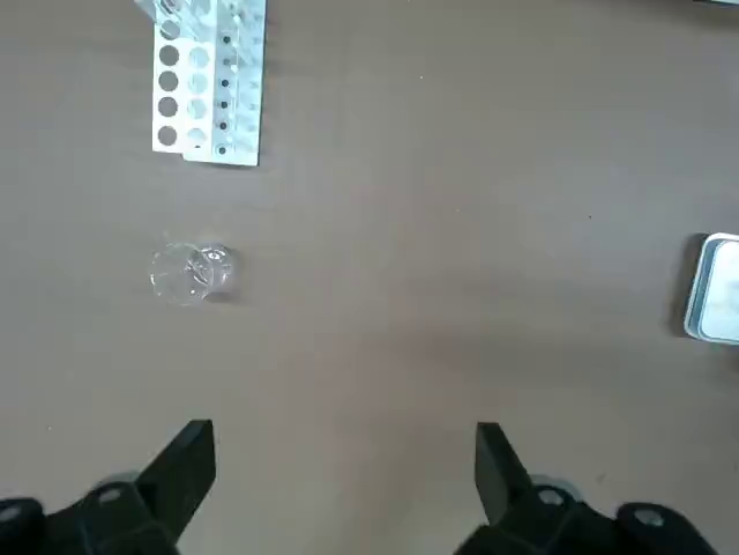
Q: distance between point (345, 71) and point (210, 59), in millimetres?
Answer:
Roughly 178 mm in a straight line.
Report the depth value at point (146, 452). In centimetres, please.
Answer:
That's 67.4 cm.
